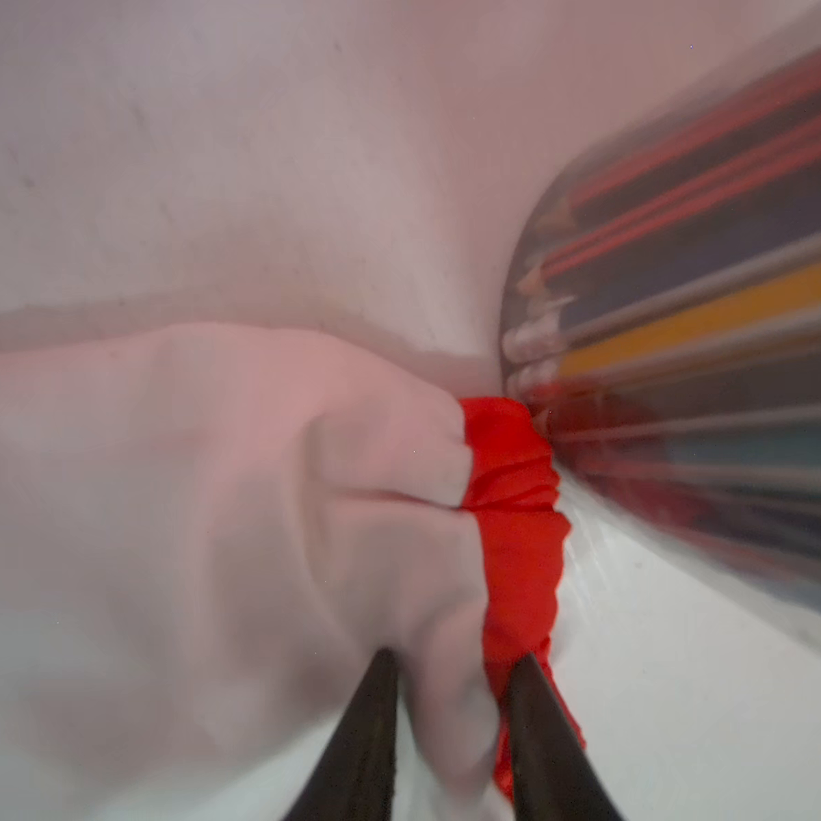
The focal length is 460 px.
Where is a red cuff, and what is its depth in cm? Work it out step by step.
Location: (512, 480)
Edges: (498, 398), (536, 657)
Size in pixels = √((536 - 498)² + (657 - 398)²) = 262 px
Actual size ≈ 4.5 cm
Distance = focal length · actual size / size in pixels = 460 · 4.5 / 262 = 7.9 cm
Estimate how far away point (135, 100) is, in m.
0.073
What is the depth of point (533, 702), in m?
0.076
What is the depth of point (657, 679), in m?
0.125
